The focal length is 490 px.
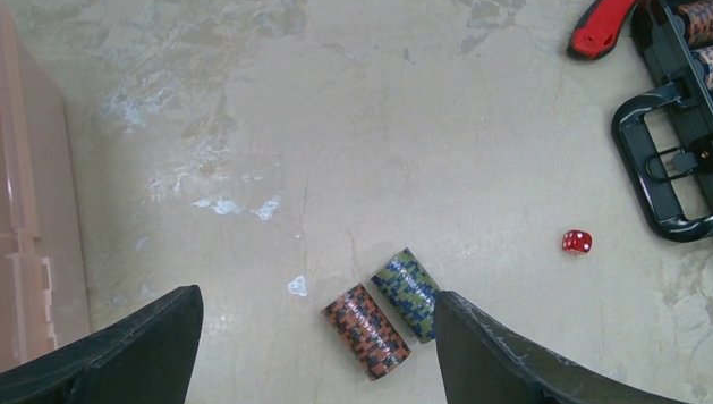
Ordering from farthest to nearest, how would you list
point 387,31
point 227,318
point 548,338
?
point 387,31
point 548,338
point 227,318

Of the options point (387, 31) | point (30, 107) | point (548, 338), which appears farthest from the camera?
point (387, 31)

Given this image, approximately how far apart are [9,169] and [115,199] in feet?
0.402

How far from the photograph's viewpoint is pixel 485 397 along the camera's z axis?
0.314 feet

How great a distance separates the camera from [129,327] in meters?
0.104

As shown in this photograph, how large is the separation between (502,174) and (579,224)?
8.2 centimetres

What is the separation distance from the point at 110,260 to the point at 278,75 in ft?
0.702

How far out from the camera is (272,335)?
1.286 ft

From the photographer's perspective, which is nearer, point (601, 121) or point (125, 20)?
point (125, 20)

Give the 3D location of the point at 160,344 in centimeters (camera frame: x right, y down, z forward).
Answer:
(-4.5, 3.3, 10.9)

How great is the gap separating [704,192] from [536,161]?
162mm

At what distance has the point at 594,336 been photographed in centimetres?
42.2

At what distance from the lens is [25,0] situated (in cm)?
43.2

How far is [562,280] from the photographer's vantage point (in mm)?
430

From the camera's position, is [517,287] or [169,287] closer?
[169,287]

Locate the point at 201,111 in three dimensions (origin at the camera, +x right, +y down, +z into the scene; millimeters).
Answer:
(-137, -79, 427)

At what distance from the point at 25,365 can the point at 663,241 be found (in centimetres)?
49.7

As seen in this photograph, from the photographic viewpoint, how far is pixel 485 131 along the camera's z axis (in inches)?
17.85

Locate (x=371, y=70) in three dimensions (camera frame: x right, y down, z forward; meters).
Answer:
(0.013, -0.120, 0.454)

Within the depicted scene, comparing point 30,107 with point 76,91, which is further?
point 76,91

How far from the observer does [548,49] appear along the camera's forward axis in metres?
0.480

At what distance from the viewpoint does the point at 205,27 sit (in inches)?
17.54

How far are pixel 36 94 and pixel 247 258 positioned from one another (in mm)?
196
